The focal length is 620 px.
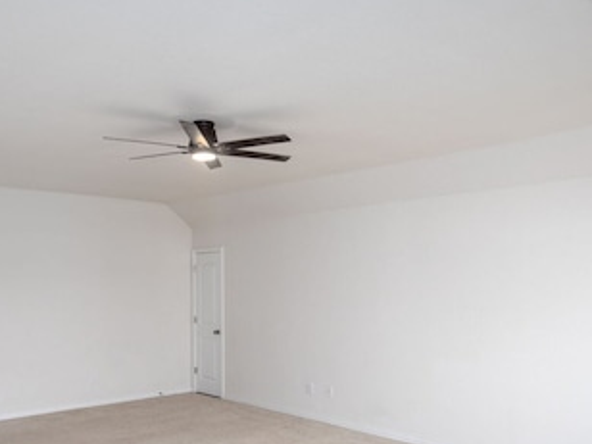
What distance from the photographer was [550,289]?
4.96 metres

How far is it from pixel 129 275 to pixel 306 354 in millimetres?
2653

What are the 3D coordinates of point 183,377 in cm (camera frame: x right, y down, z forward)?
(-156, 217, 846)

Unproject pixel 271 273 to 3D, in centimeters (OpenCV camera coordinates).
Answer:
(-29, 64, 746)

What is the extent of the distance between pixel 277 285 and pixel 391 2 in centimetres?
509

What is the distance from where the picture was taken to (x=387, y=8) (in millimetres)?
2634

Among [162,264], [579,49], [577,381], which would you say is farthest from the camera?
[162,264]

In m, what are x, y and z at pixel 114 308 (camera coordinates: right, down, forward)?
(-2.32, 1.12, 7.86)

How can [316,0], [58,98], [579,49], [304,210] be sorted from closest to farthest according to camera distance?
1. [316,0]
2. [579,49]
3. [58,98]
4. [304,210]

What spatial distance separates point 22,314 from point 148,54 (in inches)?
200

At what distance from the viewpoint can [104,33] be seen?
2878 mm

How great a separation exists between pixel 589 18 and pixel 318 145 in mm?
2521

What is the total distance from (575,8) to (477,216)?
302 centimetres

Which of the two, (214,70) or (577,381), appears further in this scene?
(577,381)

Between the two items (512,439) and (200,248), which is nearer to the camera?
(512,439)

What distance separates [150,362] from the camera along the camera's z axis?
8.15 m

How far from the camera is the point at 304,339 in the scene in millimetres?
6992

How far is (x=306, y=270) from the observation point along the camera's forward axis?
23.1ft

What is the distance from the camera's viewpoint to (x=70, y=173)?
628 centimetres

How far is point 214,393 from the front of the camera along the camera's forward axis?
8.15 metres

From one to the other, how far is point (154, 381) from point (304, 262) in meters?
2.82

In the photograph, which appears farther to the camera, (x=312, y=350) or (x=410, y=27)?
(x=312, y=350)

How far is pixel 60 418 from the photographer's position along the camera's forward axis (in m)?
6.90
